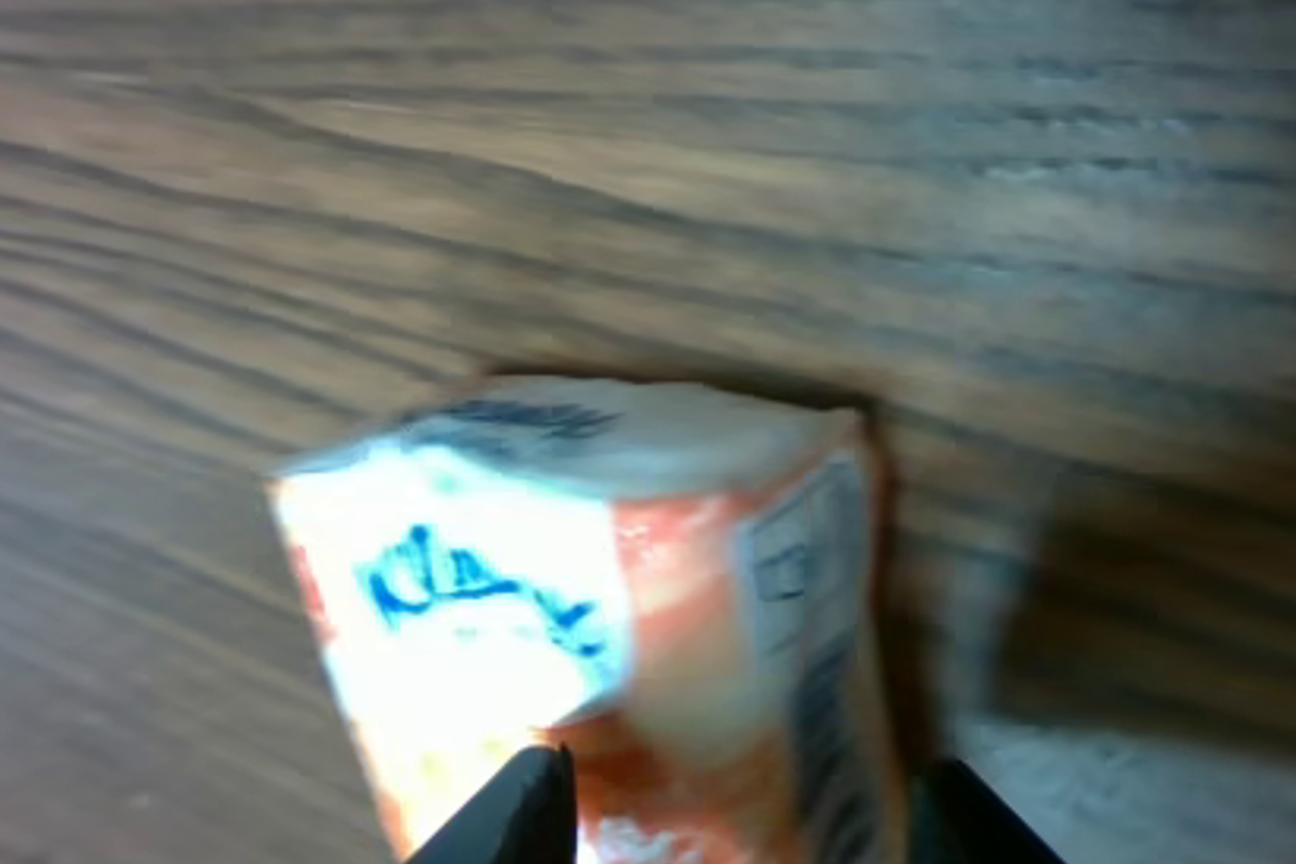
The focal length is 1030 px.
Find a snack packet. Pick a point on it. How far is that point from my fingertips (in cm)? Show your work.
Where the fingertips would meet: at (742, 807), depth ~ 9.5 cm
Snack packet: at (581, 547), depth ~ 8.6 cm
Ahead = object depth - fingertip depth = 8.6 - 9.5 = -0.9 cm
Right of the fingertips ~ -1.3 cm
Down from the fingertips ~ -2.5 cm
Total distance = sqrt(ahead**2 + right**2 + down**2) = sqrt((-0.9)**2 + (-1.3)**2 + (-2.5)**2) = 3.0 cm
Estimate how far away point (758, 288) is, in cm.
9.8
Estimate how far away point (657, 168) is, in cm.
9.9
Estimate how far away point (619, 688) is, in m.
0.09
